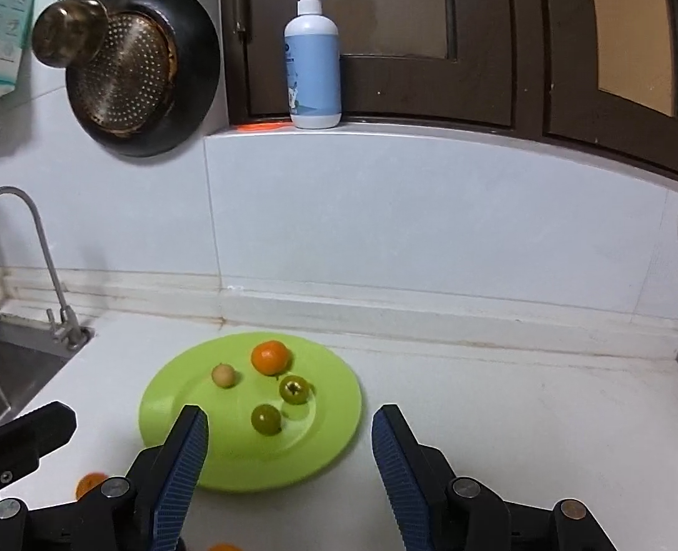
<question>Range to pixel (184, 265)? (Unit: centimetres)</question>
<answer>I'd estimate 49.4 centimetres.</answer>
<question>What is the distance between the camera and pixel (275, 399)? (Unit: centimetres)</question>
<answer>It's 37.0 centimetres away.</answer>
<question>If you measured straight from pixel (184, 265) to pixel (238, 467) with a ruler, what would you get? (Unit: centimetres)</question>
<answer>Estimated: 30.2 centimetres.</answer>
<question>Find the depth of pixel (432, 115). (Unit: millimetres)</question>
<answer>It's about 434 millimetres away.</answer>
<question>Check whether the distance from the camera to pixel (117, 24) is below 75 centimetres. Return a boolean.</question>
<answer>True</answer>
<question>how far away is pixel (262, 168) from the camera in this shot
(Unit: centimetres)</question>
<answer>Somewhere near 42.2 centimetres.</answer>
